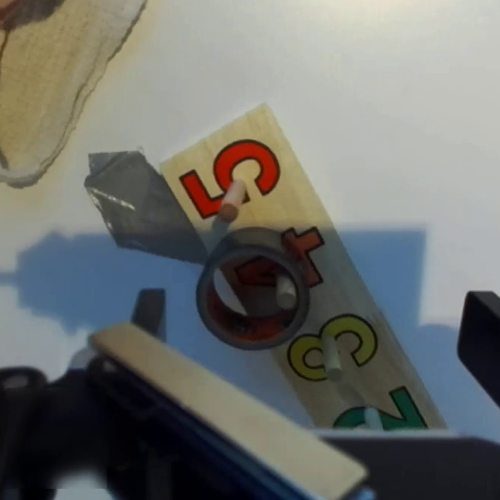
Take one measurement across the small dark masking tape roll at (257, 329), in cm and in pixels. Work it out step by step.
Physical span ~ 5.1 cm
Edges: (233, 231), (267, 348)
Apparent span = sqrt((267 - 233)**2 + (348 - 231)**2) = 122 px
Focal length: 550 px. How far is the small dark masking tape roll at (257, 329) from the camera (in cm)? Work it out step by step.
Distance from the camera = focal length * physical span / apparent span = 550 * 5.1 / 122 = 23.0 cm
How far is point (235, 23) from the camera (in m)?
0.228
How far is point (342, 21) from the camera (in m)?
0.223
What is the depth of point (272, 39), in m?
0.228
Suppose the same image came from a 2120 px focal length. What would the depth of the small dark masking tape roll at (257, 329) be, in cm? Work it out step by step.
Distance from the camera = focal length * physical span / apparent span = 2120 * 5.1 / 122 = 88.6 cm
